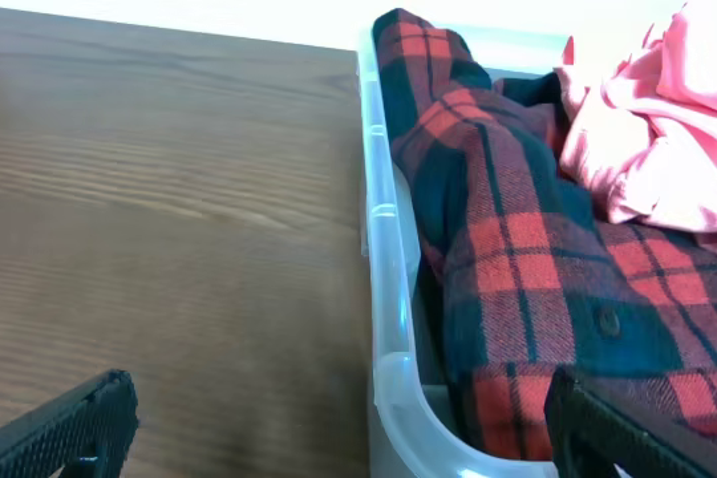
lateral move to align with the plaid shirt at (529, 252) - 69 mm to the right
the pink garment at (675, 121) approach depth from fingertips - 108 mm
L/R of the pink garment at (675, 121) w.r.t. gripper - right
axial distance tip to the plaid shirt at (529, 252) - 60 mm
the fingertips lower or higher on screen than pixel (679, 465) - higher
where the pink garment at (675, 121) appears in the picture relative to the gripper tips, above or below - above
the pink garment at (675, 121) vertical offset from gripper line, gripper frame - 39 mm up
